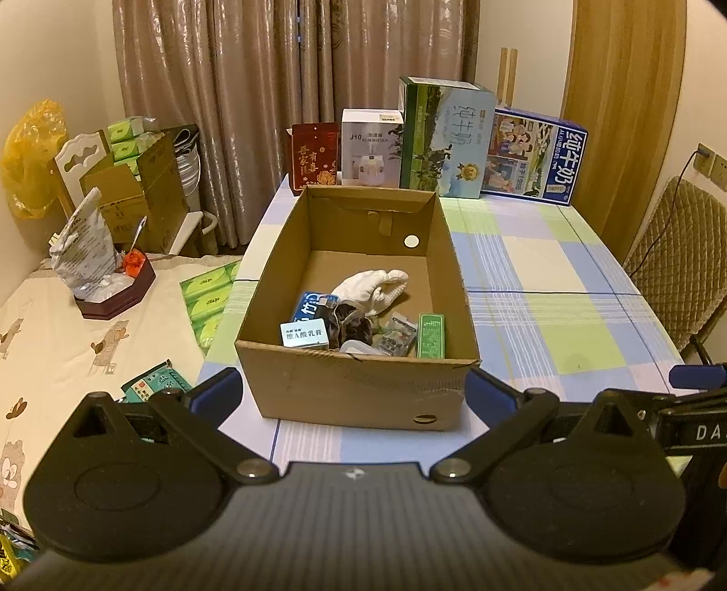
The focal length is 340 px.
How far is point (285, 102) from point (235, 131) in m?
0.293

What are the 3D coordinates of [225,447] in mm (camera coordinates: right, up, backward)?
(-29, -36, -66)

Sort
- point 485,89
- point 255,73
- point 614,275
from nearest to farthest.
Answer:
point 614,275 → point 485,89 → point 255,73

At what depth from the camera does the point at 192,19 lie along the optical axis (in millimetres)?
1091

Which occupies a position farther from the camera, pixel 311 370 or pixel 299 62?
pixel 299 62

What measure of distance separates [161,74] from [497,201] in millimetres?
1718

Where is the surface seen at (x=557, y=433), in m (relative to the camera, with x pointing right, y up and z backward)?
(0.059, -0.043, -0.079)

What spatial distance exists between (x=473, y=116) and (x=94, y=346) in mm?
1144

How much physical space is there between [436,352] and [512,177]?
62.3cm

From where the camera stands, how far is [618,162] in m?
0.783

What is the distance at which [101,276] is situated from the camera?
2.858ft

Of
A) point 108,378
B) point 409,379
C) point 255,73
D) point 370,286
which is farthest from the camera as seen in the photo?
point 255,73

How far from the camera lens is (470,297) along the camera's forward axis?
1.721 ft

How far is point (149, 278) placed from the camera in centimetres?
94.5

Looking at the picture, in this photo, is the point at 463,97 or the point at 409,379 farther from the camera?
the point at 463,97

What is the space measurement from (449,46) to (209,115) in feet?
3.959

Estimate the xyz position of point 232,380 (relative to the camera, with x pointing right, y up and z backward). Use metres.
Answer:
(-0.049, -0.038, -0.127)

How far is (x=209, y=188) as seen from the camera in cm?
165.9

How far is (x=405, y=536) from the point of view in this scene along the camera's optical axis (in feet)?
0.139

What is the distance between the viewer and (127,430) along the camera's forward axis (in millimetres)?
64

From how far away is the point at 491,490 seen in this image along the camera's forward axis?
1.99 inches

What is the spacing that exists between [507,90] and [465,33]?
0.524 m
